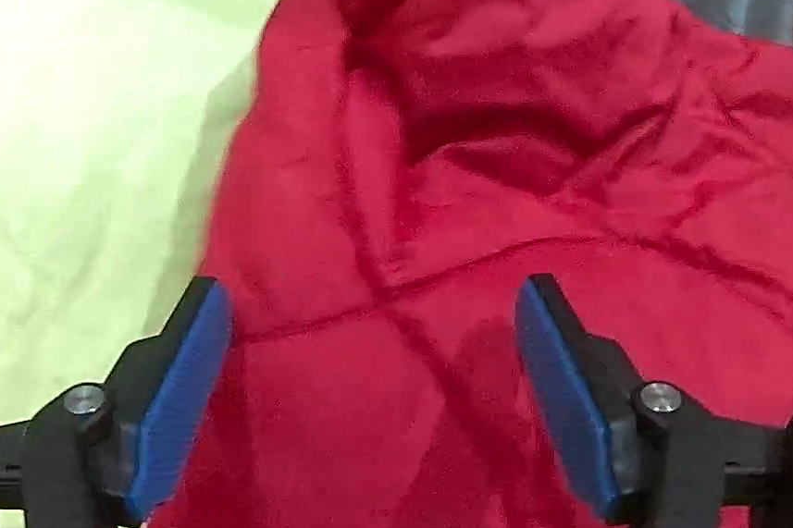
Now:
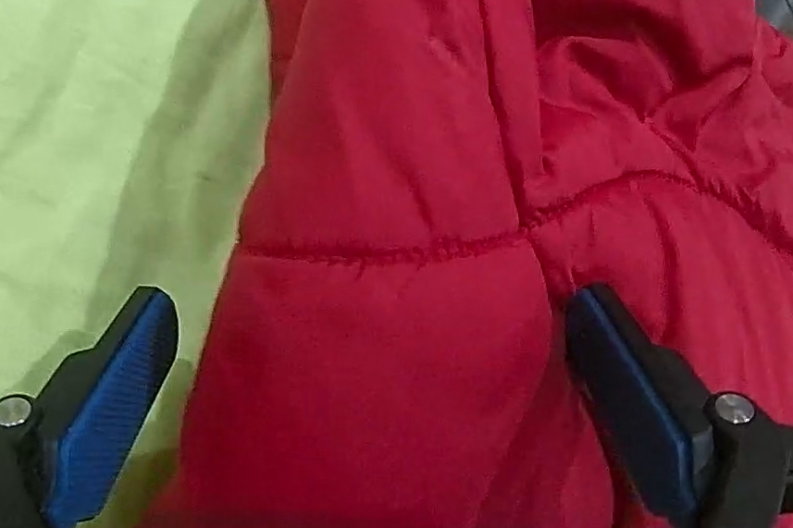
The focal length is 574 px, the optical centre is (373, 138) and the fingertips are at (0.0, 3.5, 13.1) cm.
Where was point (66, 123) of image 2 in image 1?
[105, 275]
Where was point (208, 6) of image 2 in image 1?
[199, 169]
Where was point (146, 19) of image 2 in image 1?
[153, 188]
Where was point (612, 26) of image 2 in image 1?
[483, 127]
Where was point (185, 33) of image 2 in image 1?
[183, 194]
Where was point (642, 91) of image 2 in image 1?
[533, 172]
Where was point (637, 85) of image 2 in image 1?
[525, 169]
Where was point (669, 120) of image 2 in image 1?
[576, 188]
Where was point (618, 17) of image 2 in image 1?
[487, 117]
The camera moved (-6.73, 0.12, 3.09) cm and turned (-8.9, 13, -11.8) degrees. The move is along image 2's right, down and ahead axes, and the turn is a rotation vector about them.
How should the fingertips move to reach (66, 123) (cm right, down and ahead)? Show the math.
Same point in image 1: (105, 275)
Lens distortion: too large to triangulate
Depth ≈ 14.6 cm
Right of the camera ≈ -8.7 cm
Down from the camera ≈ -0.4 cm
From the fingertips = (right, down, depth) - fingertips = (-8.7, -0.4, 14.6) - (0.0, 3.5, 13.1) = (-8.7, -3.9, 1.5) cm
If I closed now, would that point be between the fingertips? no
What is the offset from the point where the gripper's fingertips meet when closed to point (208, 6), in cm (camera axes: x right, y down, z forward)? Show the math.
Same point in image 1: (199, 169)
Lens distortion: small
Corrected for the turn = (199, 169) rotated by (8.9, -13, 11.8) degrees = (48, 23)
Shift in x = 48 - 208 = -160 px
Pixels from centre = 48 - 373 = -325 px
Depth = (focal length · move right - pixels from centre · move ahead) / shift = (574 · (-6.73) - (-325) · 3.09) / (-160) = (-3863.02 - (-1004.25)) / (-160) = -2858.77 / (-160) = 17.9 cm
Right of the camera ≈ -5.4 cm
Down from the camera ≈ -4.3 cm
From the fingertips = (right, down, depth) - fingertips = (-5.4, -4.3, 17.9) - (0.0, 3.5, 13.1) = (-5.4, -7.8, 4.8) cm
If I closed now, would that point be between the fingertips? no
